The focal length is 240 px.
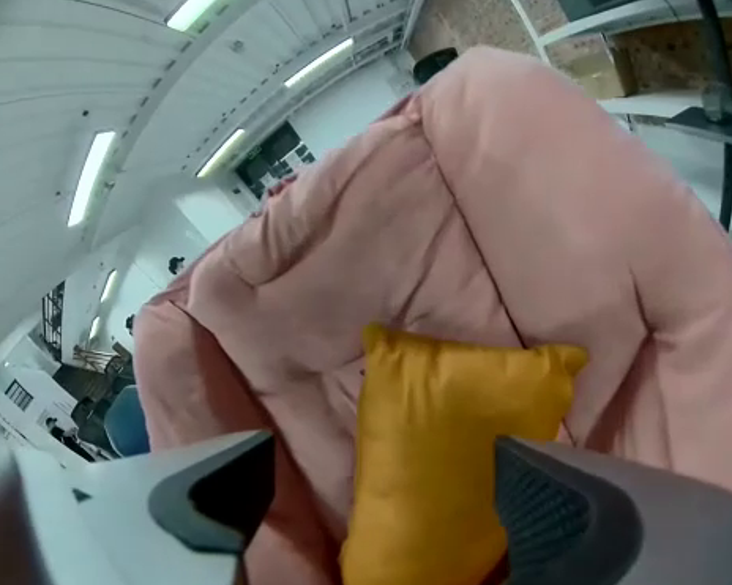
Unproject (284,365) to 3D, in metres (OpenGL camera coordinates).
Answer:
(-0.104, -0.090, -0.285)

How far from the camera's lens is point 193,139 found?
3010mm

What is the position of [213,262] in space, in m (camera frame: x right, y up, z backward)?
(-0.189, 0.041, -0.274)

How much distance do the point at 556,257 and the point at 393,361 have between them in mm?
148

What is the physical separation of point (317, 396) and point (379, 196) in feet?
0.84

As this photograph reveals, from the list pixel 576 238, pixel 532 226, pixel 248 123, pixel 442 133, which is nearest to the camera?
pixel 576 238

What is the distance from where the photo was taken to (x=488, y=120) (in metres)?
0.16

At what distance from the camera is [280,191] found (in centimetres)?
25.9

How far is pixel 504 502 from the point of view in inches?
2.25

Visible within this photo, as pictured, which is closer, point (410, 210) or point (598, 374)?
point (598, 374)

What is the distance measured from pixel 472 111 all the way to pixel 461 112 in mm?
11

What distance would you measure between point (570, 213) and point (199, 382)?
42.8 cm

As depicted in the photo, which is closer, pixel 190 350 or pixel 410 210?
pixel 410 210

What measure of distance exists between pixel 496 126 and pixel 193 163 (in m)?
5.12

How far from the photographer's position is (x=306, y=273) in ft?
0.81

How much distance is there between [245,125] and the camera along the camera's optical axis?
3477mm

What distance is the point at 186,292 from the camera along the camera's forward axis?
1.007 feet

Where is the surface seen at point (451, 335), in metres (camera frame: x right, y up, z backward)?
(0.087, -0.042, -0.228)

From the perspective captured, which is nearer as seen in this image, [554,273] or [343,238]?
[554,273]

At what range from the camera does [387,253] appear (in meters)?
0.23

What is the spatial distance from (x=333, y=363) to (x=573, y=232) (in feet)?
0.89

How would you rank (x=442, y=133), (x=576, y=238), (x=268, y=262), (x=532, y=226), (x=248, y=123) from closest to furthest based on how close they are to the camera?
1. (x=576, y=238)
2. (x=532, y=226)
3. (x=442, y=133)
4. (x=268, y=262)
5. (x=248, y=123)

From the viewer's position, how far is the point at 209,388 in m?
0.28
